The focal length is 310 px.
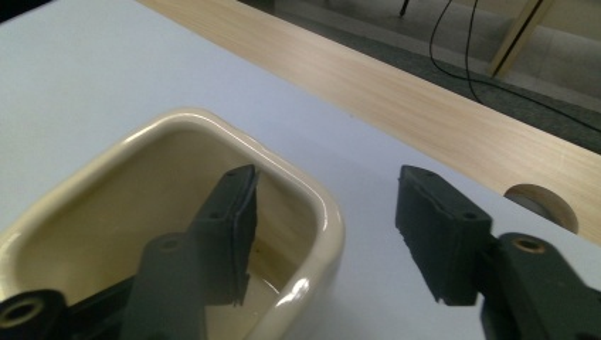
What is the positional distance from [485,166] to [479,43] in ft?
4.49

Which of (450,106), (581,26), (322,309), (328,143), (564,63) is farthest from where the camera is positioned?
(564,63)

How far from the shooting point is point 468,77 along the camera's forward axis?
123.6 cm

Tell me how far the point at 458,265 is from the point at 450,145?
20.6cm

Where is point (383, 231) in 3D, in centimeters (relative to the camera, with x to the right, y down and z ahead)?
(5.3, 3.8, 19.4)

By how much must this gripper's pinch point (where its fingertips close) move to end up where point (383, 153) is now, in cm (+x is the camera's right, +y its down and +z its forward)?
(5.3, -2.1, 11.5)

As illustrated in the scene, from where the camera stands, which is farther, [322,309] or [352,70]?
[352,70]

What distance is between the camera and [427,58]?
1.30m

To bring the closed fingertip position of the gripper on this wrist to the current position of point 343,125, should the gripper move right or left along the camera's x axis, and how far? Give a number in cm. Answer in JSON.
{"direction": "right", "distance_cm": 2.6}

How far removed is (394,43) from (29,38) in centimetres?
133.0

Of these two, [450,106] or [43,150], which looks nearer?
[43,150]

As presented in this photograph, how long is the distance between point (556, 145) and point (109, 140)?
364 millimetres

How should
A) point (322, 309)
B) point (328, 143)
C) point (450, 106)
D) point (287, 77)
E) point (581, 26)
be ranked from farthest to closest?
1. point (581, 26)
2. point (287, 77)
3. point (450, 106)
4. point (328, 143)
5. point (322, 309)

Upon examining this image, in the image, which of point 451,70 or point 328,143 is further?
point 451,70

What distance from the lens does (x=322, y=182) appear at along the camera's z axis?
0.707ft

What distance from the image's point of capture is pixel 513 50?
114.2 centimetres

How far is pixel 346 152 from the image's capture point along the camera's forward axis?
0.752 ft

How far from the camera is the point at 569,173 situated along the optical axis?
0.24m

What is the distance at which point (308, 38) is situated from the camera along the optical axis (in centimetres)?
34.3

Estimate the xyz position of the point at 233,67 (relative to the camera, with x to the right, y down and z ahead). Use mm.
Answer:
(-62, -97, 286)

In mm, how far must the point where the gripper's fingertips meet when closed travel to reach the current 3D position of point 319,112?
150

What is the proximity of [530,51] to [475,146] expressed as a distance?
1420 millimetres

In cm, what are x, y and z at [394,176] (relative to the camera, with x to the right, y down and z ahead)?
(6.7, 0.4, 21.6)

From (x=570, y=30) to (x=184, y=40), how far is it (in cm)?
126.7

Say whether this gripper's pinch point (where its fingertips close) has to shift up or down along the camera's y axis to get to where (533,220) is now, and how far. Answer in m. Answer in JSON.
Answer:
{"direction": "down", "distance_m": 0.024}

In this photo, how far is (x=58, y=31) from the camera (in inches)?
12.85

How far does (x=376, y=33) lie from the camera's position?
1.40 meters
